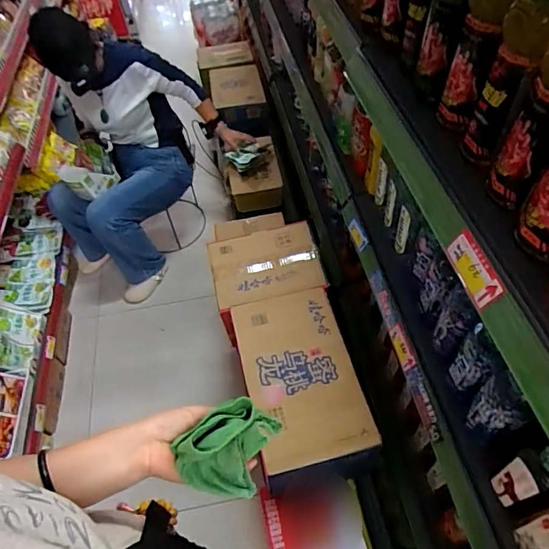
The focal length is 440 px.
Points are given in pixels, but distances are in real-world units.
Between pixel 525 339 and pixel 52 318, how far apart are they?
163.6cm

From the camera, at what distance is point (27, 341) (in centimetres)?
150.0

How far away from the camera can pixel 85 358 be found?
1719mm

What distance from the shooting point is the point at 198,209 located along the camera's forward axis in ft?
6.55

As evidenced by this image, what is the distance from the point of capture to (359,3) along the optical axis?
0.72 metres

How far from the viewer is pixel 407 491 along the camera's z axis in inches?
43.71

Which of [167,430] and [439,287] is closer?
[167,430]

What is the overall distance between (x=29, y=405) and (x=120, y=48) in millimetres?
1179

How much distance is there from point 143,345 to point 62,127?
52.08 inches

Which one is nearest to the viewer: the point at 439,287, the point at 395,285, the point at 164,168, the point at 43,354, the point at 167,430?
the point at 167,430

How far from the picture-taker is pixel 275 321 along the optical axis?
3.224 ft

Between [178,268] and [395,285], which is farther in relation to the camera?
[178,268]

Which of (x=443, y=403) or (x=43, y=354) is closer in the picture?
(x=443, y=403)

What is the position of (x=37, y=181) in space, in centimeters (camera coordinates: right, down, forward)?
(-103.7, -40.7, 192.8)

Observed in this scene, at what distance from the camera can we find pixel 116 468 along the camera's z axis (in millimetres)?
453

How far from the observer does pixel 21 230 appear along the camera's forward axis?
1.82 m

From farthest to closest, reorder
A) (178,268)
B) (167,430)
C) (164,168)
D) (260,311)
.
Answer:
(178,268) → (164,168) → (260,311) → (167,430)

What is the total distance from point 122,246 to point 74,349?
0.47m

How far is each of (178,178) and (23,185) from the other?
80.9 centimetres

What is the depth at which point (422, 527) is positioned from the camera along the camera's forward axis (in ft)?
3.46

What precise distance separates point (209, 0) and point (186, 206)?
3.736 ft

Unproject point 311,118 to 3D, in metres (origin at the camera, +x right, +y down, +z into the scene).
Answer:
(0.134, -0.569, 1.613)

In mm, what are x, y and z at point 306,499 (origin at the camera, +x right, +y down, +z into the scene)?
(69, 490, 961)
